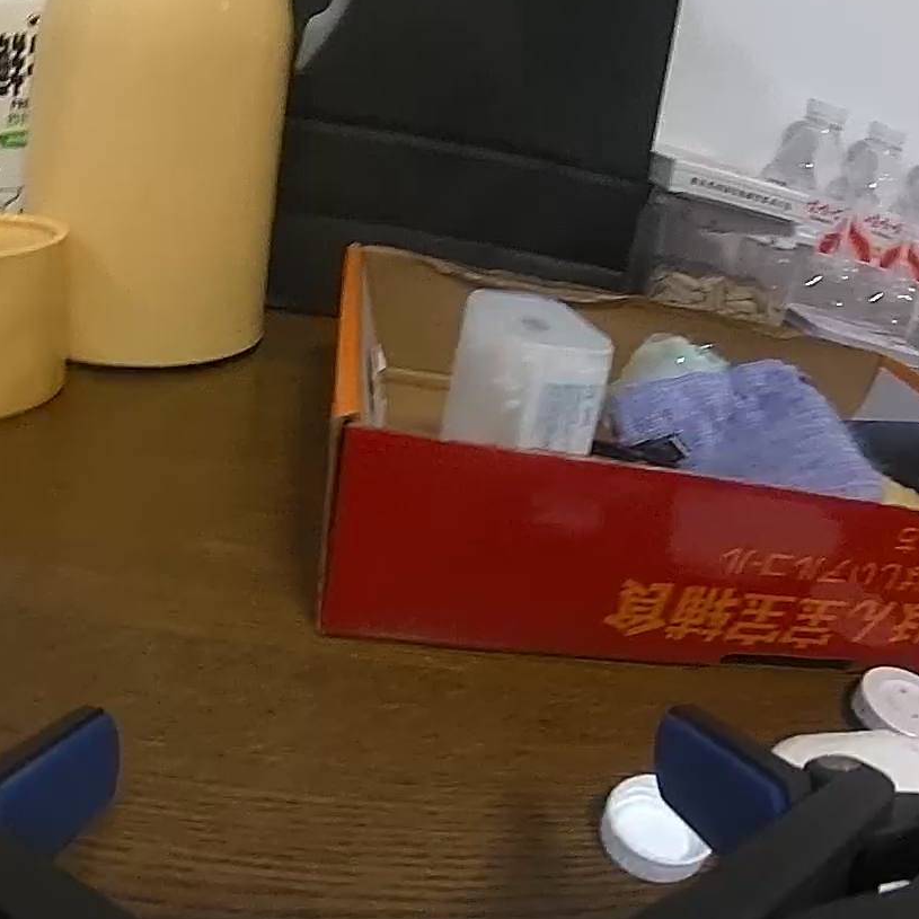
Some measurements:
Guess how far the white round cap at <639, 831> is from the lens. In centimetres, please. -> 18.9
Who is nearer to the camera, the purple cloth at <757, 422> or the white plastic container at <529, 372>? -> white plastic container
